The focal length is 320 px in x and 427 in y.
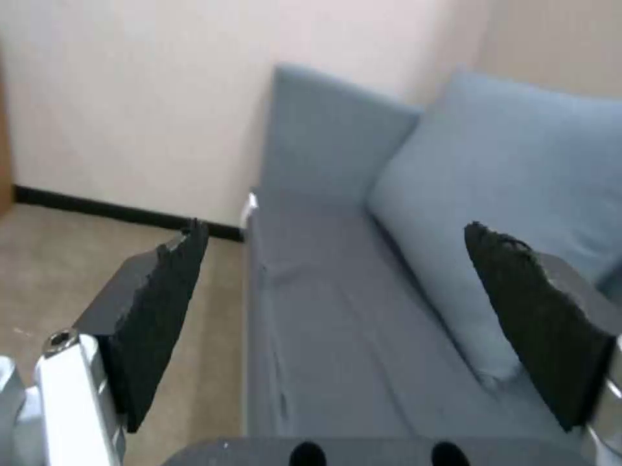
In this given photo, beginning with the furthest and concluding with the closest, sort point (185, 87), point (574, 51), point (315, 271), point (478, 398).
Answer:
point (185, 87) → point (574, 51) → point (315, 271) → point (478, 398)

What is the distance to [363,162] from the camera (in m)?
1.142

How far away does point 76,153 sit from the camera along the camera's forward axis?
1.121 meters

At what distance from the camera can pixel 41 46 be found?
984 millimetres

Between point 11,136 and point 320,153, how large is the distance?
1048mm

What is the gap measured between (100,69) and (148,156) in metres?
0.252

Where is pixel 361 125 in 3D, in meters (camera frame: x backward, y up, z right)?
(-1.109, 0.290, 0.173)

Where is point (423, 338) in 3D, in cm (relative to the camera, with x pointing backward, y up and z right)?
(-65.4, -16.2, 23.1)

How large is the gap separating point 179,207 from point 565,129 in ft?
4.029

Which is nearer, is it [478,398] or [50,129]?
[478,398]

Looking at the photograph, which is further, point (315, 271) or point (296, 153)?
point (296, 153)

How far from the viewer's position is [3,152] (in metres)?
1.035

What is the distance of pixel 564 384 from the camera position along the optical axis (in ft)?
0.267

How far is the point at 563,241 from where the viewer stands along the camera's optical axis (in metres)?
0.582

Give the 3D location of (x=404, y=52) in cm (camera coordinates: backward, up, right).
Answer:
(-121.7, 53.2, 35.9)

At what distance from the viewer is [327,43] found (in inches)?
45.35

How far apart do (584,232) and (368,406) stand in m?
0.463

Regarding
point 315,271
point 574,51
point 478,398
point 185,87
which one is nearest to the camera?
point 478,398

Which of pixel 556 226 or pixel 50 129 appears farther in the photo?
pixel 50 129

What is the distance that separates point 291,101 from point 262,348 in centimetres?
72.9

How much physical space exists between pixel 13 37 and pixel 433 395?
1.370m

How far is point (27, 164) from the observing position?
3.608 ft

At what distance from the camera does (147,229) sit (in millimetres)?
1237
